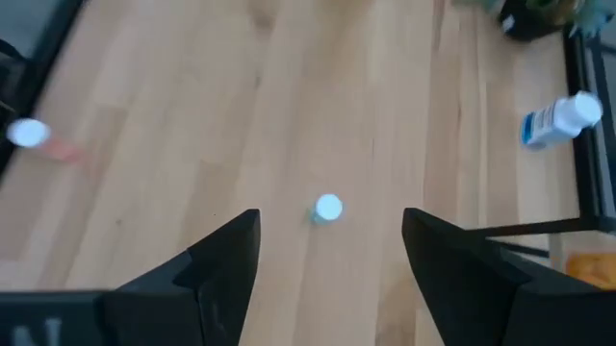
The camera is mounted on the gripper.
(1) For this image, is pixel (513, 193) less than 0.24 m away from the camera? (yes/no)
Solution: No
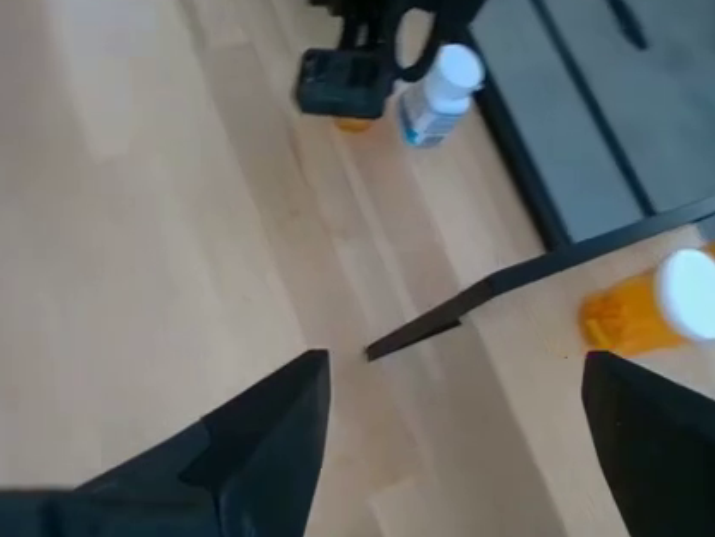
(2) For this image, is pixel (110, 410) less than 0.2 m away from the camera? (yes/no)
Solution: No
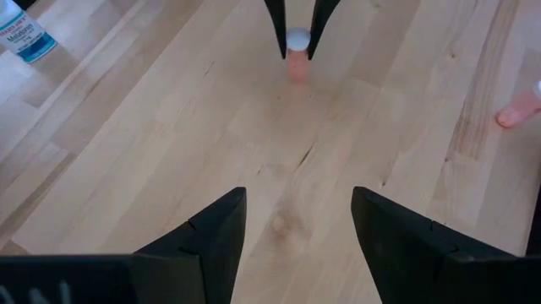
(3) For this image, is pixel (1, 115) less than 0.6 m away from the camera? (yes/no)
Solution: Yes
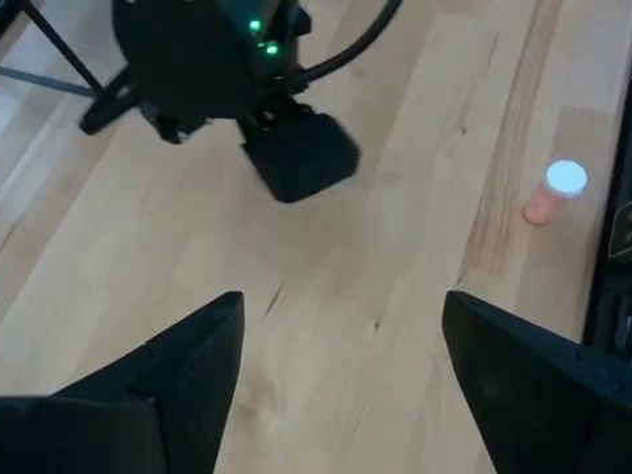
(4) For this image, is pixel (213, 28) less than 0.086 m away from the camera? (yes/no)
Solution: No
